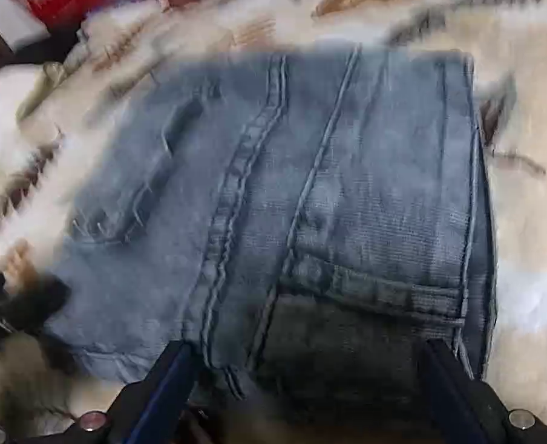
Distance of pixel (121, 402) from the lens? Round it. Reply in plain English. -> The distance from the camera to pixel (121, 402) is 0.08m.
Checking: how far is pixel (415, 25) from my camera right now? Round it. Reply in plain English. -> From the viewpoint of this photo, pixel (415, 25) is 0.27m away.
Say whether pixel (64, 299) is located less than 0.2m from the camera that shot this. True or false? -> True
